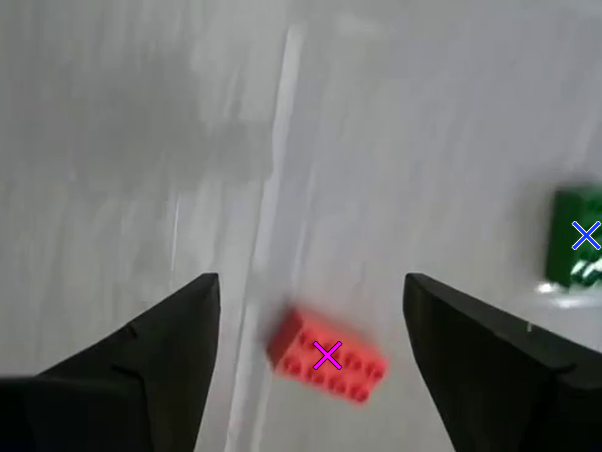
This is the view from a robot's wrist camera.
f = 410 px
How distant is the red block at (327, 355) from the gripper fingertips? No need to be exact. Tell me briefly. My estimate: 13 centimeters.
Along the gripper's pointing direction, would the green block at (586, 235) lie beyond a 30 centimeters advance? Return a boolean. false
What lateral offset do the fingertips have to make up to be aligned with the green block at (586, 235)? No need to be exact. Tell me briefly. 18 centimeters right.
